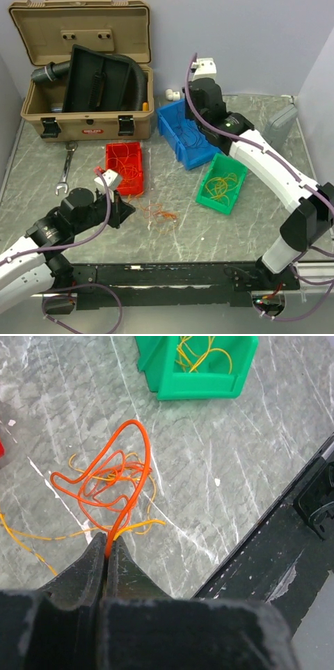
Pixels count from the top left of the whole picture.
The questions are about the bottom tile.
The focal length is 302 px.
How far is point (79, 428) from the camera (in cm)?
31.9
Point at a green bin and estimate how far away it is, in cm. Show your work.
Position in the image: (195, 385)
Edges: (138, 368), (249, 368)
Apparent size = 249 - 138 = 111 px
Real size ≈ 13.3 cm
Distance from the camera = focal length · real size / apparent size = 302 · 13.3 / 111 = 36.2 cm
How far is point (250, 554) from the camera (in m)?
0.36
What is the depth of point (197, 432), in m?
0.38
